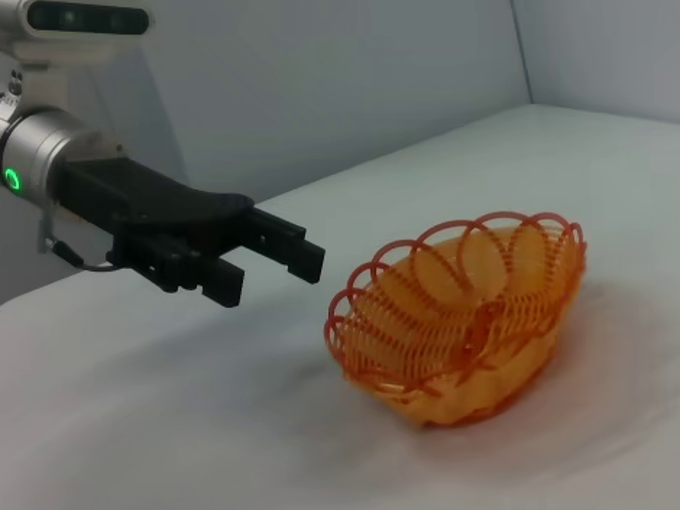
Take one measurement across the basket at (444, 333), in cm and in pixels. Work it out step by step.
Real size ≈ 12.1 cm
Edge pixels: (329, 347), (572, 300)
Size in the image = sqrt((572 - 329)^2 + (347 - 300)^2) = 248 px
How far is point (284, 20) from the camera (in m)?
0.89
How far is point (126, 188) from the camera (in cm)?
46.5
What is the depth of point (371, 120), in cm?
95.8
